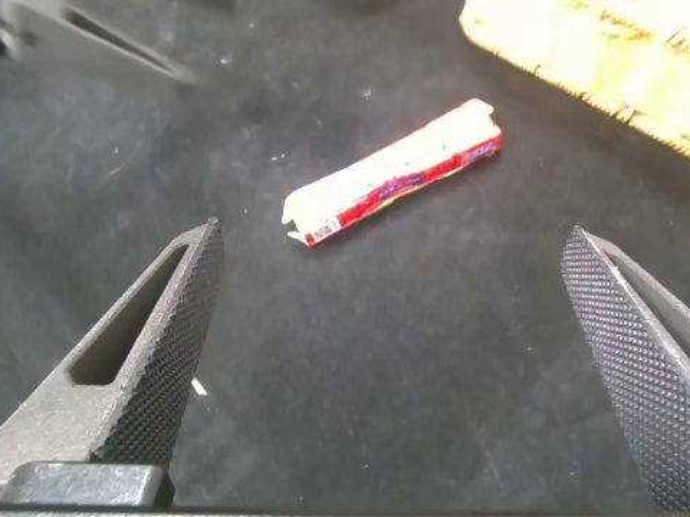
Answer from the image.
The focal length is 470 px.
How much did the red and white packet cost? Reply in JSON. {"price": null, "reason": "can't be told from the photo"}
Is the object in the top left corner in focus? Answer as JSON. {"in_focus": false}
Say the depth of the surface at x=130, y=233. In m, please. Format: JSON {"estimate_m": 0.31}
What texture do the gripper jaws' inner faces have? They are covered in a grid of small raised bumps.
